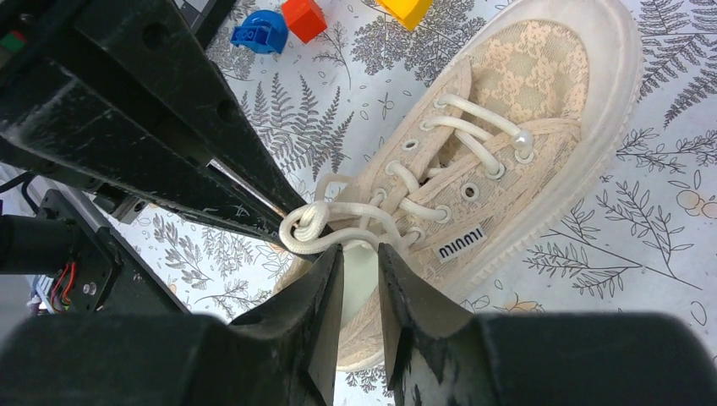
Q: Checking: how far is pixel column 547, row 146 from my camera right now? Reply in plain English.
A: Looks like 169 mm.
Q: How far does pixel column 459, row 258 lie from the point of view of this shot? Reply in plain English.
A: About 172 mm.
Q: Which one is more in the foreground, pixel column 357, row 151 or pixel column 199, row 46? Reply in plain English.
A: That would be pixel column 199, row 46.
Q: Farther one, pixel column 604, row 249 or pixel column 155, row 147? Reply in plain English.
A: Pixel column 604, row 249 is further away.
